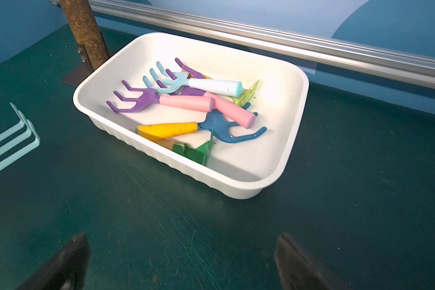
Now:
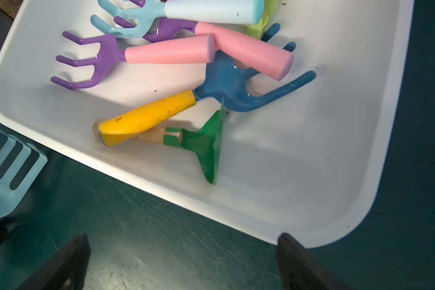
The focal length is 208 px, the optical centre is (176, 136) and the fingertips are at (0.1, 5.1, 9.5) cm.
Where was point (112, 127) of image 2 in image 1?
[145, 128]
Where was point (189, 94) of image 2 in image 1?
[194, 123]
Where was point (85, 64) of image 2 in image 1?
[129, 100]
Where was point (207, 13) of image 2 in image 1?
[211, 87]
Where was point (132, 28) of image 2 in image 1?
[165, 88]
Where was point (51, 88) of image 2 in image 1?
[103, 107]
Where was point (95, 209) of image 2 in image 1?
[110, 187]
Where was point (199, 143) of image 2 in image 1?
[194, 154]
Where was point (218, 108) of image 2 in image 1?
[208, 139]
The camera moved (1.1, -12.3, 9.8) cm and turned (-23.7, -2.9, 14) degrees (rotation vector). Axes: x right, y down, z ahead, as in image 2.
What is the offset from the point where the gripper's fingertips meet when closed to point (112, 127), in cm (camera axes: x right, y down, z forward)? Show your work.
Match in image 1: (145, 128)
Lens distortion: small
With the camera's turn undone = (145, 128) rotated by (23.7, 2.9, -14) degrees = (141, 44)
Parallax in y = 44 - 127 = -83 px
Pixels from centre = 44 - 136 = -92 px
Depth = (focal length · move down - pixels from centre · move ahead) / parallax = (208 · (-12.3) - (-92) · 9.8) / (-83) = (-2558.4 - (-901.6)) / (-83) = -1656.8 / (-83) = 20.0 cm
Right of the camera = (x - centre x) · depth / focal length = (112 - 176) · 20.0 / 208 = -6.2 cm
Down from the camera = (y - centre y) · depth / focal length = (127 - 136) · 20.0 / 208 = -0.9 cm
From the fingertips = (right, down, depth) - fingertips = (-6.2, -0.9, 20.0) - (0.1, 5.1, 9.5) = (-6.3, -6.0, 10.5) cm
Between the fingers? no
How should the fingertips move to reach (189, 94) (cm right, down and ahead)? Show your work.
Match in image 1: (194, 123)
Lens distortion: small
With the camera's turn undone = (194, 123) rotated by (23.7, 2.9, -14) degrees = (192, 23)
Parallax in y = 23 - 94 = -71 px
Pixels from centre = 23 - 136 = -113 px
Depth = (focal length · move down - pixels from centre · move ahead) / parallax = (208 · (-12.3) - (-113) · 9.8) / (-71) = (-2558.4 - (-1107.4)) / (-71) = -1451 / (-71) = 20.4 cm
Right of the camera ≈ 1.3 cm
Down from the camera ≈ -3.9 cm
From the fingertips = (right, down, depth) - fingertips = (1.3, -3.9, 20.4) - (0.1, 5.1, 9.5) = (1.2, -9.0, 10.9) cm
Between the fingers? no
